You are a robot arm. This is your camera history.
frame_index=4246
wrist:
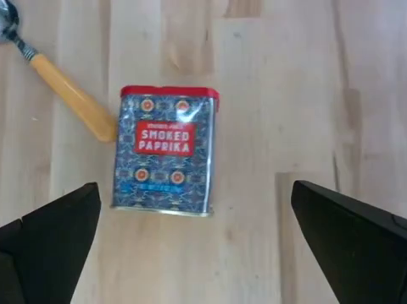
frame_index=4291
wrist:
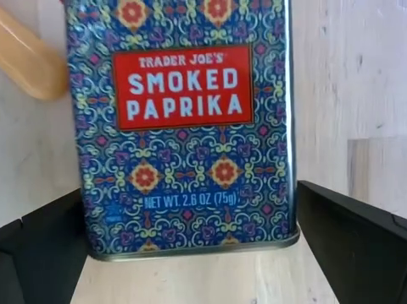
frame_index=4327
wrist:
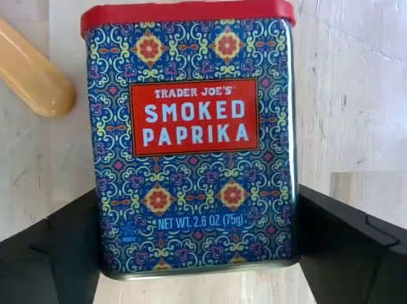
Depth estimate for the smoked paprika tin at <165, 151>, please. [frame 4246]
17.1 cm
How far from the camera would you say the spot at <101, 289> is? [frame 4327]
12.0 cm
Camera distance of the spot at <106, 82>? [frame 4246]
22.1 cm
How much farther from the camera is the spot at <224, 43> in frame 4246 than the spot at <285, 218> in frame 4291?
14.5 cm
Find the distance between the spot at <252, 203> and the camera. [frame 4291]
7.8 cm
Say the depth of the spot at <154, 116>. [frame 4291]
7.3 cm
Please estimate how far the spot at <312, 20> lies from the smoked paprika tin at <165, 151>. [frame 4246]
16.4 cm
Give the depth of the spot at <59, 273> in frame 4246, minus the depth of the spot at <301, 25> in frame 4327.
-5.6 cm
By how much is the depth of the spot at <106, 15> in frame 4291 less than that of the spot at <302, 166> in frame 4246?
14.5 cm
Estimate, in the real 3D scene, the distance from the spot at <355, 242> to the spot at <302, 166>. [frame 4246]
13.2 cm
